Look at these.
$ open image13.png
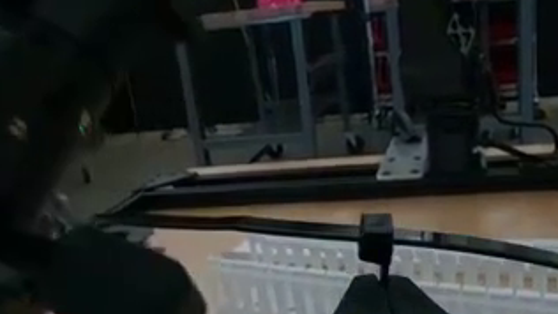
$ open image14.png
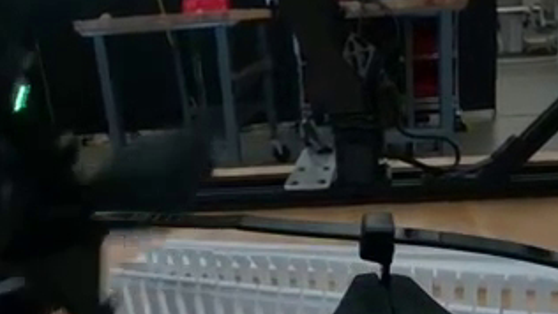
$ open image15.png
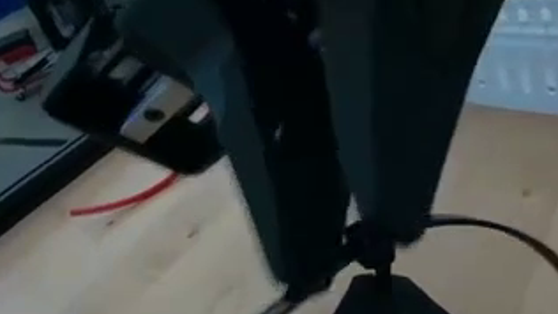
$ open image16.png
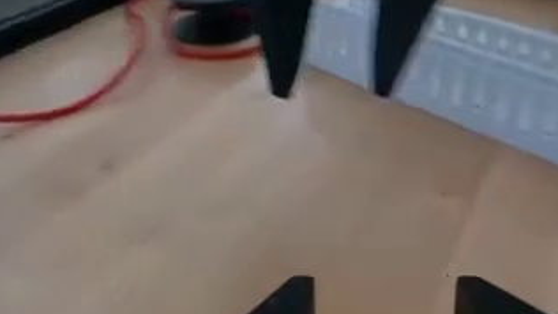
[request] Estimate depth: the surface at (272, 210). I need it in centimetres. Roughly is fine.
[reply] 27 centimetres.
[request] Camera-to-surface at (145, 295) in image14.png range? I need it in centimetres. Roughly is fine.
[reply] 39 centimetres.
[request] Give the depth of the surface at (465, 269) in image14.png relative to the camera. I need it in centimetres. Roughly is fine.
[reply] 36 centimetres.
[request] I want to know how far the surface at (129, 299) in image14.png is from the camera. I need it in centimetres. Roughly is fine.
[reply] 39 centimetres.
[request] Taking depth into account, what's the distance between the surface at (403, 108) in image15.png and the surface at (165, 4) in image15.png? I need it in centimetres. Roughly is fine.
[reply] 7 centimetres.
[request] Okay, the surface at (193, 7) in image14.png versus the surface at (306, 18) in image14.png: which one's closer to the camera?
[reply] The surface at (306, 18) in image14.png.
